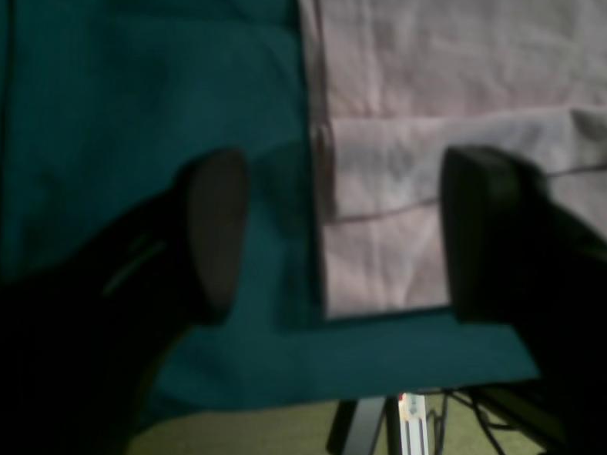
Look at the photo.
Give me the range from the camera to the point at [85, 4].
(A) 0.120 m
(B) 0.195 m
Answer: (B) 0.195 m
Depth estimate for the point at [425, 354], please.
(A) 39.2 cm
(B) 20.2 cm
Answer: (B) 20.2 cm
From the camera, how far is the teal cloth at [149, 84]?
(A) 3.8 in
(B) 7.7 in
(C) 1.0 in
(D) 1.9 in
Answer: (B) 7.7 in
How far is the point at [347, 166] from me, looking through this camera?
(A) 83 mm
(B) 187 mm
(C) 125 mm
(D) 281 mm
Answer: (B) 187 mm
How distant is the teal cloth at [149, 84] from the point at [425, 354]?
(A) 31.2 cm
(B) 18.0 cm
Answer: (B) 18.0 cm
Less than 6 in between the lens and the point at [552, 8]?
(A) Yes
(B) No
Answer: (B) No
